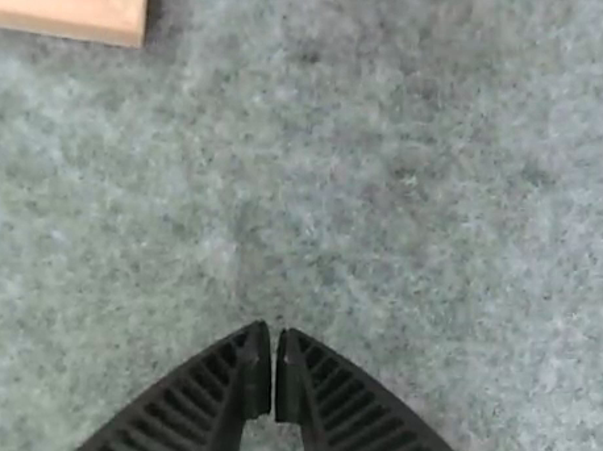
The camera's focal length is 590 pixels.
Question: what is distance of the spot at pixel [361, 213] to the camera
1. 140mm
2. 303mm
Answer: 1

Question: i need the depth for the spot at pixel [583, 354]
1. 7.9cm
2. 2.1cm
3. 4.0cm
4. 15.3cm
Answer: 4

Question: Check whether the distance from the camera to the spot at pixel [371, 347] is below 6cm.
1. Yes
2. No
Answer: 2

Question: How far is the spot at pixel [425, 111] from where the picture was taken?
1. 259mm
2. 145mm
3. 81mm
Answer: 2

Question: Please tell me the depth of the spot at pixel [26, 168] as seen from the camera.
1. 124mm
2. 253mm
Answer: 1

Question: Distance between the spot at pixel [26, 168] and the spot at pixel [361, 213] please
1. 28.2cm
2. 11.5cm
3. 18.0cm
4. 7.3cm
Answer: 4

